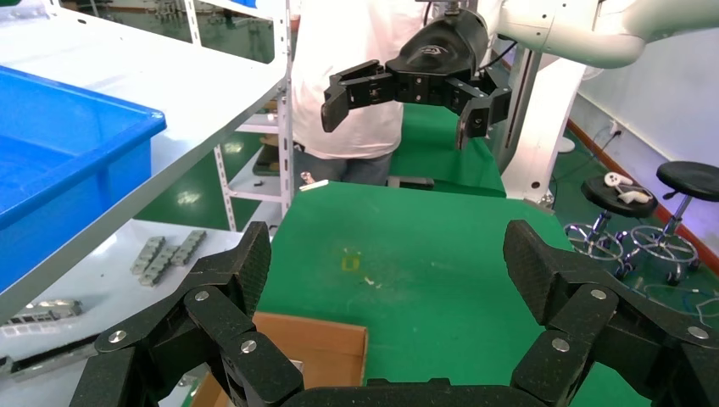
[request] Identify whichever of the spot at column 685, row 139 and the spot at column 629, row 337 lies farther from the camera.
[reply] The spot at column 685, row 139
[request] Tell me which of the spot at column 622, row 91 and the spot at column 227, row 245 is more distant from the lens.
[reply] The spot at column 622, row 91
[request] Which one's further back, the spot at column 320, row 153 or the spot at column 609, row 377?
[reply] The spot at column 320, row 153
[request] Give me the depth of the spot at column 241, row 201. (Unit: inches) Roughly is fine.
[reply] About 84 inches
